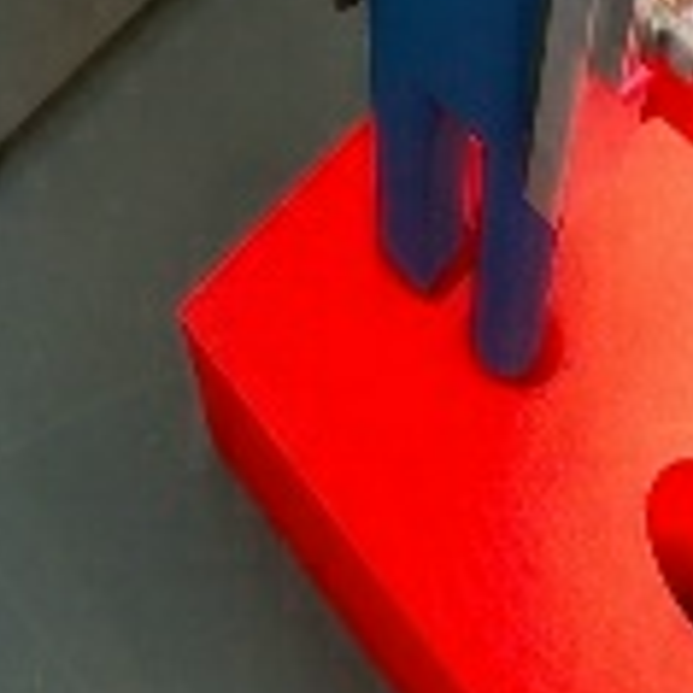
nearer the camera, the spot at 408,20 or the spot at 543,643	The spot at 408,20.
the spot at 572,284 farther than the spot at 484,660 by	0.028 m.
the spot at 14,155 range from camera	0.279 m.
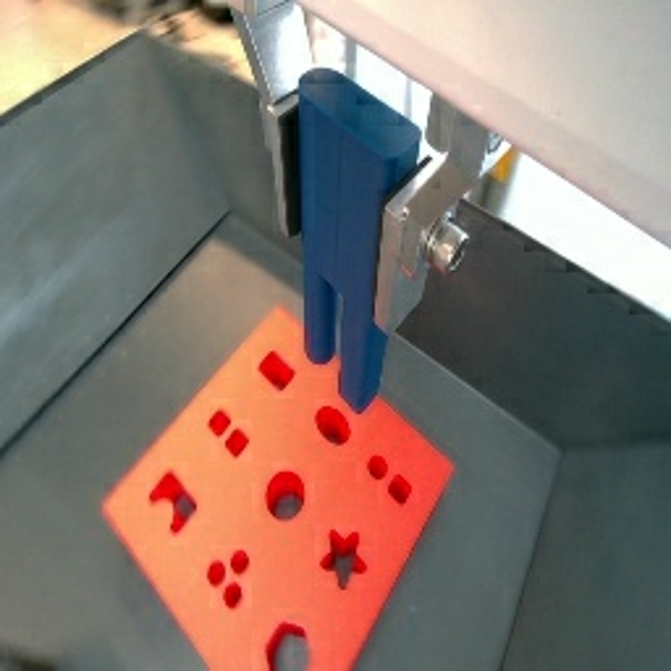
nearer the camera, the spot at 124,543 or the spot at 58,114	The spot at 124,543.
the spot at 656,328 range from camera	0.339 m.
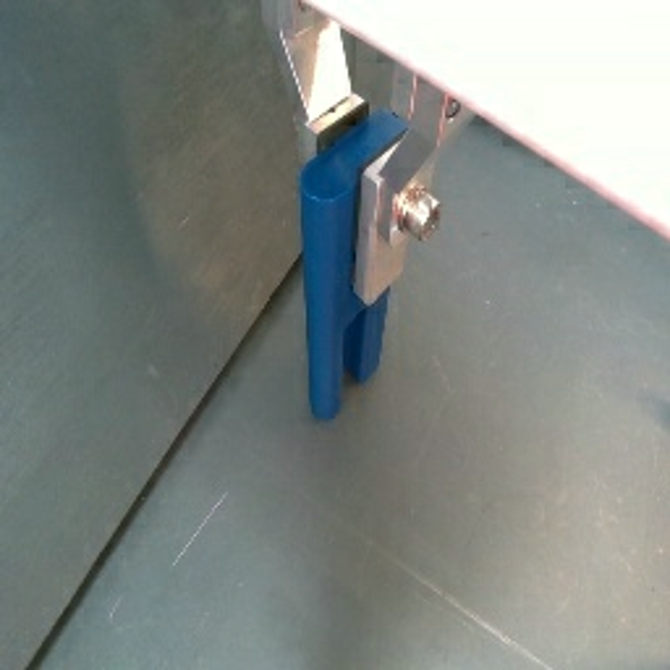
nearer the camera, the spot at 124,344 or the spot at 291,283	The spot at 124,344.
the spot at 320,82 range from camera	0.127 m.
